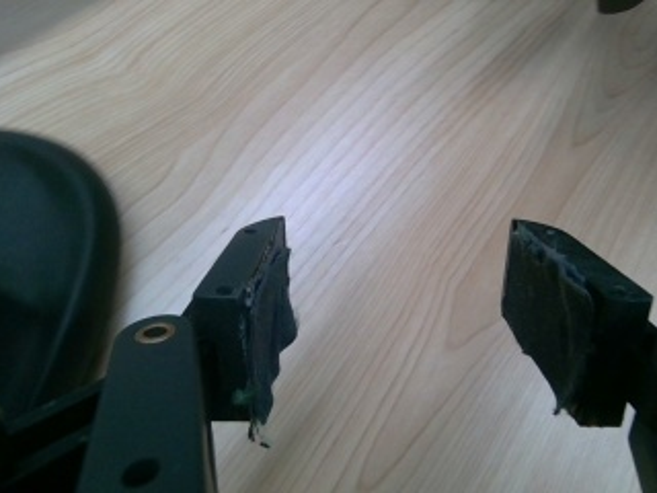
The point at x=272, y=415 is at a depth of 5.9 inches.
The point at x=387, y=280 is at a depth of 6.8 inches.
The point at x=152, y=422 is at a depth of 2.2 inches.
The point at x=341, y=97 is at a depth of 8.1 inches.
The point at x=471, y=272 is at a depth of 7.1 inches.
The point at x=649, y=235 is at a depth of 7.8 inches.
